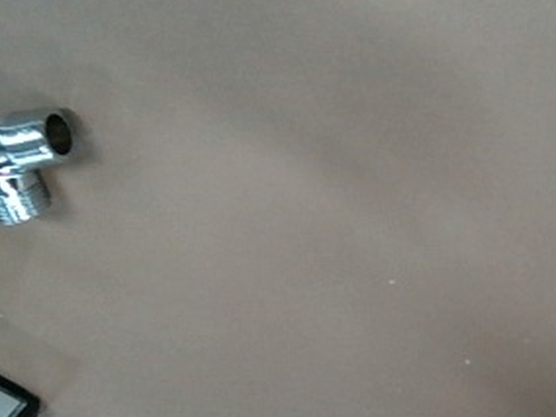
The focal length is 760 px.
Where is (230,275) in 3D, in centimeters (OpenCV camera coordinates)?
(-1.8, 2.6, 29.2)

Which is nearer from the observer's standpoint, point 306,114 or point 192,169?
point 306,114

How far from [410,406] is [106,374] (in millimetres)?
134

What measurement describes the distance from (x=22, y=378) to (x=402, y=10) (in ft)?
0.782

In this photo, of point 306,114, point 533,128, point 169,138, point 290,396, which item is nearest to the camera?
point 533,128

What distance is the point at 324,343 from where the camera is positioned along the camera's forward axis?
0.291 meters

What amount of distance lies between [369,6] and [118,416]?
8.43 inches

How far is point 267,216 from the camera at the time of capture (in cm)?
27.6

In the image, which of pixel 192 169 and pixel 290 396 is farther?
pixel 290 396

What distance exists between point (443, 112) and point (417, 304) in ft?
0.236

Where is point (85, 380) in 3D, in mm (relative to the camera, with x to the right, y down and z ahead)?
(-84, 77, 342)

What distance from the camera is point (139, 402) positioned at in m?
0.337

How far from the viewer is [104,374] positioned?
0.336 meters

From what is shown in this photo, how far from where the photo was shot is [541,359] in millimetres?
263

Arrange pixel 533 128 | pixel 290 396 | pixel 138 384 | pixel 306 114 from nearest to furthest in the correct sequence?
pixel 533 128, pixel 306 114, pixel 290 396, pixel 138 384

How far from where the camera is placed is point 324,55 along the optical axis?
24.5cm

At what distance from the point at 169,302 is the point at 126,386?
0.178 feet

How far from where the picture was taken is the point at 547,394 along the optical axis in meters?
0.268

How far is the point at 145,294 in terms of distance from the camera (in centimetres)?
30.9

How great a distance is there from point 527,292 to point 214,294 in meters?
0.119

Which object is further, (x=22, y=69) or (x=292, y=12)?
(x=22, y=69)

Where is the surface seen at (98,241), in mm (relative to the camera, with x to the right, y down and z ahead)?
(-68, 14, 305)

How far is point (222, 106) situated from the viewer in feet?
0.866
